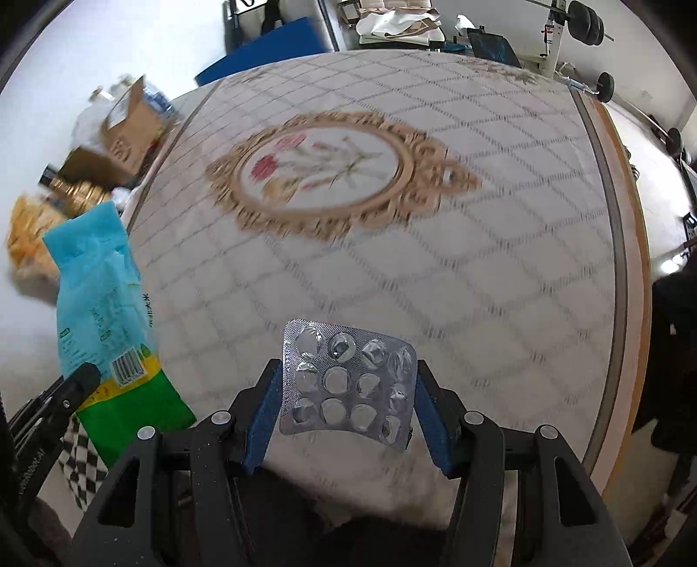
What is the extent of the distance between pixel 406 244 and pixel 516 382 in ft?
0.535

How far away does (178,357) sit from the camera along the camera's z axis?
0.939 ft

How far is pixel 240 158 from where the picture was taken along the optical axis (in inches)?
13.37

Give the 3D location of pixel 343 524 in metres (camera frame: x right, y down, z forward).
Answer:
(-0.003, 0.227, 0.199)

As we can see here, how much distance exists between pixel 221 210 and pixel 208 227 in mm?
30

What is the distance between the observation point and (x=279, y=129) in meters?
0.335

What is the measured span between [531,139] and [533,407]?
12.02 inches

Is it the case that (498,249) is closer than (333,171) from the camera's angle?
Yes

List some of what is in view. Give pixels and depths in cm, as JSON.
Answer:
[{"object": "silver blister pack", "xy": [348, 384], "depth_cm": 11.2}]

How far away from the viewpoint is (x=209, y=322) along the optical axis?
28.4cm

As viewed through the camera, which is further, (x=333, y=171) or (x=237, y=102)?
(x=237, y=102)

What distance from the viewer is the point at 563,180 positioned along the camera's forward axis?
0.215 metres

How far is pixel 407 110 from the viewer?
0.286 meters

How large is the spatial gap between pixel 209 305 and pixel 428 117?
0.355m

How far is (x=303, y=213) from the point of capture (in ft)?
0.934

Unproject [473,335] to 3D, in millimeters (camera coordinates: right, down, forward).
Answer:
(110, 33, 213)

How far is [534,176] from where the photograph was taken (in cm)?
22.6

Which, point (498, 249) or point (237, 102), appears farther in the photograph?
point (237, 102)
